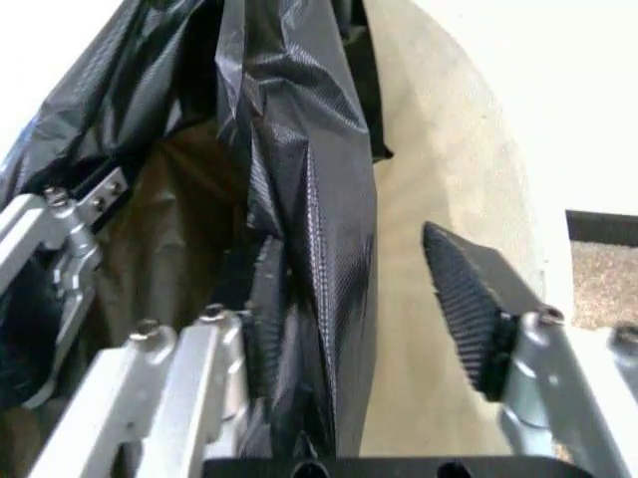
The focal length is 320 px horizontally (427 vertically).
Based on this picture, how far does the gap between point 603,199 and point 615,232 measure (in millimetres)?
73

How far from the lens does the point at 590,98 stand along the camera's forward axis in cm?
38.1

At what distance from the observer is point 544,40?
1.137ft

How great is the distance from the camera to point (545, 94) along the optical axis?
0.386m

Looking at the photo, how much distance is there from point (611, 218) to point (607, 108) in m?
0.186

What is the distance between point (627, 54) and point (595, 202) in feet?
0.658

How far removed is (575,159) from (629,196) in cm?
11.3

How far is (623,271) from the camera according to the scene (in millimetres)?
514

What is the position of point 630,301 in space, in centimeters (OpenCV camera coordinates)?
(48.9, 6.8, 49.4)

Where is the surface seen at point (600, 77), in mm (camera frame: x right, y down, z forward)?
(326, -141, 363)

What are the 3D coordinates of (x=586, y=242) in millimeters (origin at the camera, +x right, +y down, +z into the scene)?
(458, 0, 537)

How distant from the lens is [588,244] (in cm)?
53.6

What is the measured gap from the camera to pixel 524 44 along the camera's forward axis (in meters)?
0.353

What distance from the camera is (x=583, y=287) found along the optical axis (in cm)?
50.7

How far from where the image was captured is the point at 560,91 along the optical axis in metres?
0.381

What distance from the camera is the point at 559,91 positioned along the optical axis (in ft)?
1.249
